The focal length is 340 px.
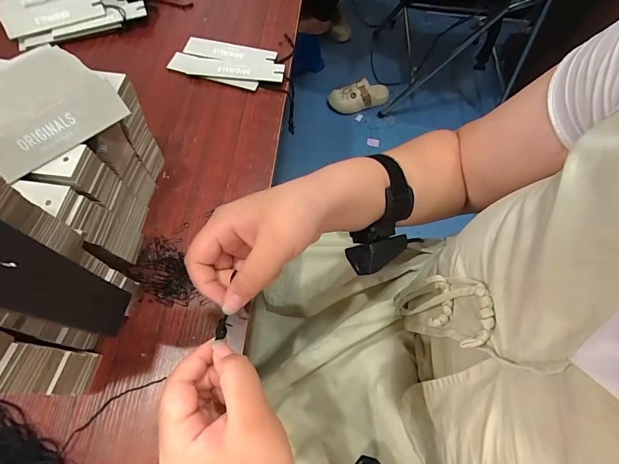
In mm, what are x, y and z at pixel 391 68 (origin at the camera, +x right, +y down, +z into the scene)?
(361, -721, 1515)

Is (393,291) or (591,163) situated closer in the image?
(591,163)

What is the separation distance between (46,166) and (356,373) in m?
0.370

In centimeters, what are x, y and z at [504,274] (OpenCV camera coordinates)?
(12.8, 2.8, 22.7)

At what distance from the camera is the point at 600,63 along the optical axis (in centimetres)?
23.2

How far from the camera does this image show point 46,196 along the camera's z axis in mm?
264

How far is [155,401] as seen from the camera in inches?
12.01

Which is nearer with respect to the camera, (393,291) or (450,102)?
(393,291)

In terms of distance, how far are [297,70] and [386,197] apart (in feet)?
4.208

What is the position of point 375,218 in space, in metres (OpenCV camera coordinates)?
(0.061, -0.013, 0.321)

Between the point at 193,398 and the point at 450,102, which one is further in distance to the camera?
the point at 450,102

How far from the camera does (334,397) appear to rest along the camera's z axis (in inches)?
16.37

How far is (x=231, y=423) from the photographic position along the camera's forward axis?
0.646 feet

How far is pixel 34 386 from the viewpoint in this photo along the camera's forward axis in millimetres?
248

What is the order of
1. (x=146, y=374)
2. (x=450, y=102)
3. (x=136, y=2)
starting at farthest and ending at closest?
(x=450, y=102) → (x=136, y=2) → (x=146, y=374)

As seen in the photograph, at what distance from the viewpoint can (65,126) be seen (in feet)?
0.897

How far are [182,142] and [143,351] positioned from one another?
9.43 inches

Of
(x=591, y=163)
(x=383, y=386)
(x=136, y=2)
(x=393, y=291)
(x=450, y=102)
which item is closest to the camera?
(x=591, y=163)

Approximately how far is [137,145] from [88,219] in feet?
0.337

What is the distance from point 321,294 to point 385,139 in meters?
1.001

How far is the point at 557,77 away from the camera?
26.2 cm

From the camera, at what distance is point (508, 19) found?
1008mm

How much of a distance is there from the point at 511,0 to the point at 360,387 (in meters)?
1.122
